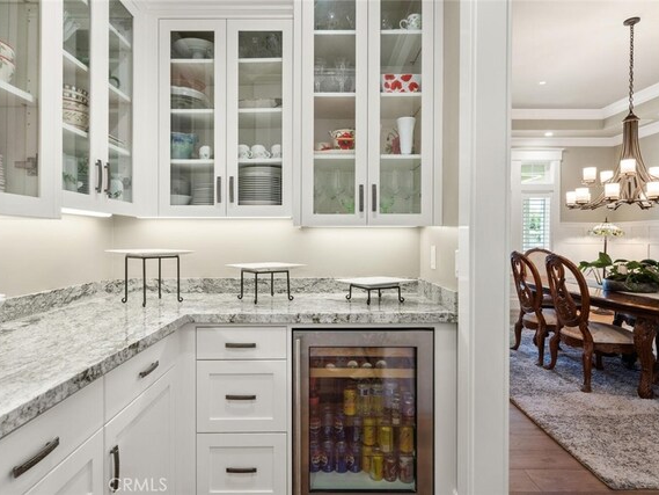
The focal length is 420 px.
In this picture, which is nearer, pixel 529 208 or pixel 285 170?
pixel 285 170

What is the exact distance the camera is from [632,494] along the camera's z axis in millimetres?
2097

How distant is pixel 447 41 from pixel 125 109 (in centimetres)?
163

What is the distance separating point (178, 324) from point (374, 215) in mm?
1077

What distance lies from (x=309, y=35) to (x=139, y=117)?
0.98 metres

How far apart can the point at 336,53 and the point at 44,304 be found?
186 centimetres

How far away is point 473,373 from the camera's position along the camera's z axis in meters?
1.67

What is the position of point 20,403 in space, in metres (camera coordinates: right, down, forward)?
(-0.61, 0.31, 0.82)

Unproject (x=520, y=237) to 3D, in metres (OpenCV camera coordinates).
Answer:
(2.84, -0.16, 6.39)

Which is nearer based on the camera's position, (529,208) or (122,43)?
(122,43)

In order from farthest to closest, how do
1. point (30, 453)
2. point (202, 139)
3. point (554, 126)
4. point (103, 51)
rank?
point (554, 126), point (202, 139), point (103, 51), point (30, 453)

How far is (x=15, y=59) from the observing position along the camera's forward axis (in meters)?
1.29

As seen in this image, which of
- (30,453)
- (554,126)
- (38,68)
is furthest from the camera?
(554,126)

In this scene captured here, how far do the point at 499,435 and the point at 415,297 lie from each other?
0.84 m

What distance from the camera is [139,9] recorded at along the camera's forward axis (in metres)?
2.16

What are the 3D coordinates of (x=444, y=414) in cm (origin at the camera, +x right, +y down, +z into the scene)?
(50, 72, 185)

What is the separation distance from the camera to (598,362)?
3.97 meters

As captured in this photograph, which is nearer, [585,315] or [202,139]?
[202,139]

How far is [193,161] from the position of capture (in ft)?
7.44

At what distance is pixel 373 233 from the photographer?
2546 mm

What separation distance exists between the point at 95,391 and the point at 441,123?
1.86 meters

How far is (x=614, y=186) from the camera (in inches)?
173

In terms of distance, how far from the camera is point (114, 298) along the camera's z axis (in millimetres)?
2279
